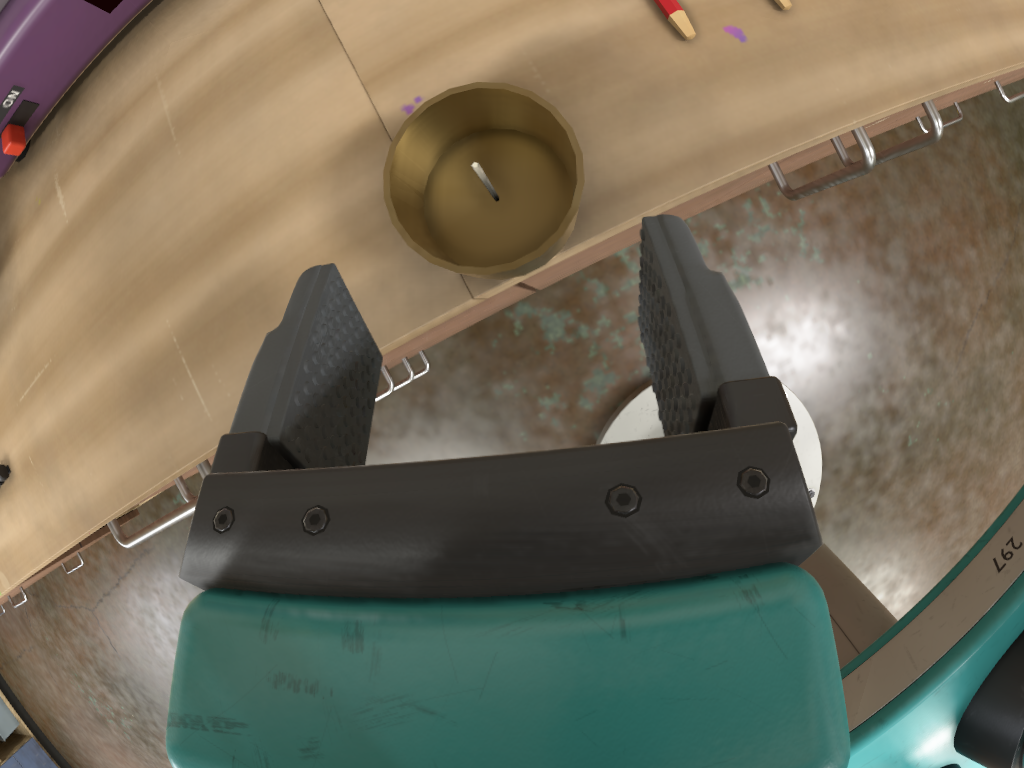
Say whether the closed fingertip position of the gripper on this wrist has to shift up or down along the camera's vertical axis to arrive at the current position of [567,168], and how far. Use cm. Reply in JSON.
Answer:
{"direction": "up", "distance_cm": 5.0}

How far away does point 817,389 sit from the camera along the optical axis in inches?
38.89

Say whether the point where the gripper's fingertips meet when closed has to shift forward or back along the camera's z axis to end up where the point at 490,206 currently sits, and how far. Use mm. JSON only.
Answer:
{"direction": "forward", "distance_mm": 42}

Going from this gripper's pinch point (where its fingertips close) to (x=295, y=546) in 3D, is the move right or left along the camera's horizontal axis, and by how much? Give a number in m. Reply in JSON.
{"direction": "left", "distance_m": 0.027}

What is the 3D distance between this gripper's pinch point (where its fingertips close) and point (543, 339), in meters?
0.903

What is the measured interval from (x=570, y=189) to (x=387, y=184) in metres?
0.066

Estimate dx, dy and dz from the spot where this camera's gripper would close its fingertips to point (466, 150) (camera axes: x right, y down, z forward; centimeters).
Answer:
(-1.2, -6.0, 3.9)

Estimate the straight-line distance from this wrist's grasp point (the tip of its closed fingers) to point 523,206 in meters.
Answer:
0.057

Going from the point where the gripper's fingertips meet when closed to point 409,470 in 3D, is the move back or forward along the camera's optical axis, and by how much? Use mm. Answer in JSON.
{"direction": "back", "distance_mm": 59}

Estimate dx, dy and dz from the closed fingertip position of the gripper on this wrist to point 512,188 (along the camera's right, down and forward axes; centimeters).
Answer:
(0.4, -4.5, 4.0)

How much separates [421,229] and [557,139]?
54 mm

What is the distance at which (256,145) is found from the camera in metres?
0.176

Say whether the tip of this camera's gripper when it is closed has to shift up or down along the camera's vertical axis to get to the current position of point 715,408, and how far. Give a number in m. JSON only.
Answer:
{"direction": "down", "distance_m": 0.028}

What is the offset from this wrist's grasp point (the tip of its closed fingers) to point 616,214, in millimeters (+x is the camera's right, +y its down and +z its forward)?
(41, -36, 40)

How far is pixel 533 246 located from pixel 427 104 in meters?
0.062

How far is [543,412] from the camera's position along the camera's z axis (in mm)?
1053

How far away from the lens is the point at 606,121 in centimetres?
16.3

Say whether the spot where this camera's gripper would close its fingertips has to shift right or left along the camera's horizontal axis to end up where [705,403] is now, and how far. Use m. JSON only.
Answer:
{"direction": "right", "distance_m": 0.036}

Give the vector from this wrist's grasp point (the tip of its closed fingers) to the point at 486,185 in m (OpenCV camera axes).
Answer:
(-0.003, -0.036, 0.015)

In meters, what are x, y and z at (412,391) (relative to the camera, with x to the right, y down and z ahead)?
(-0.214, 0.016, 1.072)
